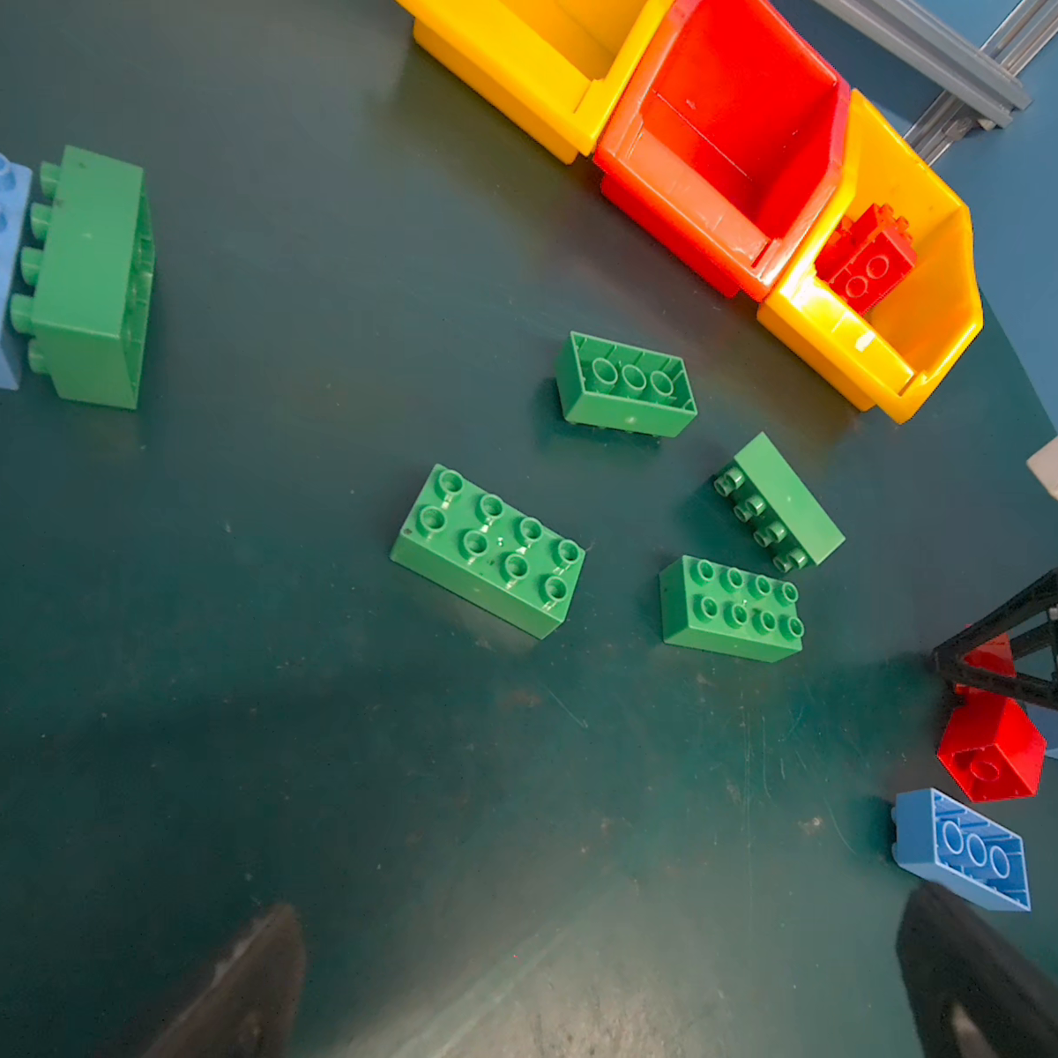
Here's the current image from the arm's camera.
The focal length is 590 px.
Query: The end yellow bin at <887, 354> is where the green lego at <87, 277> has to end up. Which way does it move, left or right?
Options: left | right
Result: right
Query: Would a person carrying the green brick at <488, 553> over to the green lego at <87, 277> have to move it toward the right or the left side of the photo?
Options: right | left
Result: left
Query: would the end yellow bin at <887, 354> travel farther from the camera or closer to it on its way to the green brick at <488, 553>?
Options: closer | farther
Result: closer
